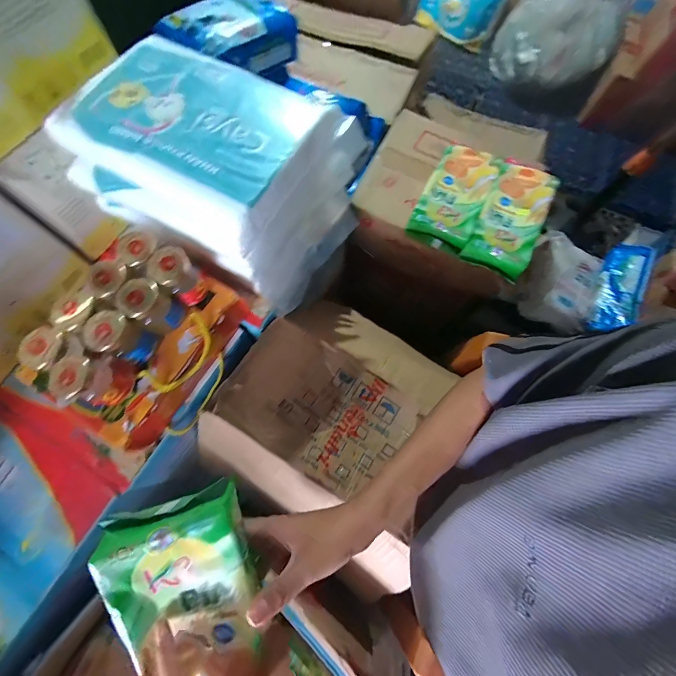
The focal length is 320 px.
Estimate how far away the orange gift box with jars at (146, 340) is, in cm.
43.9
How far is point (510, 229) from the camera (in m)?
0.58
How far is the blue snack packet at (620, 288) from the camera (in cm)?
65.7
